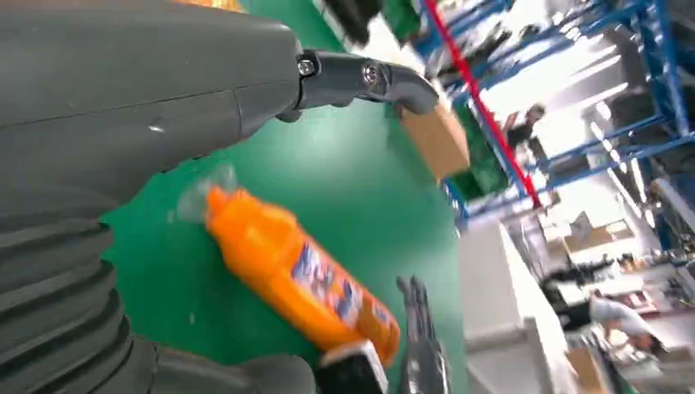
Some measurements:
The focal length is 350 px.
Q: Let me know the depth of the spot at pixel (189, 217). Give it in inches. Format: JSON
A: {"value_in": 12.4}
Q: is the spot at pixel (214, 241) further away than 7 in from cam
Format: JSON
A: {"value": true}
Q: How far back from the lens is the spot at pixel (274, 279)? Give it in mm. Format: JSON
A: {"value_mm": 307}
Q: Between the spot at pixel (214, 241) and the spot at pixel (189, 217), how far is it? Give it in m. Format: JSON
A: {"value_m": 0.031}
